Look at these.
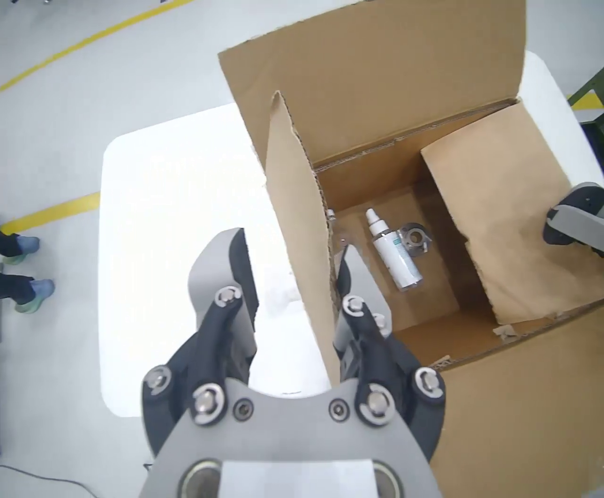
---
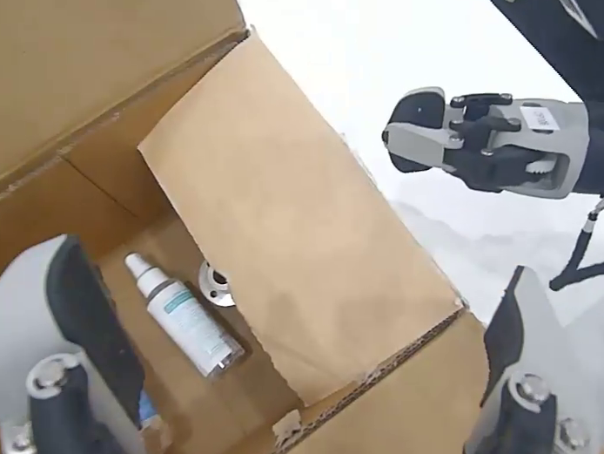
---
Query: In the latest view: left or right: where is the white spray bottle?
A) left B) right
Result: A
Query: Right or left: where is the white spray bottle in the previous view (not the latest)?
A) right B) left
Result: A
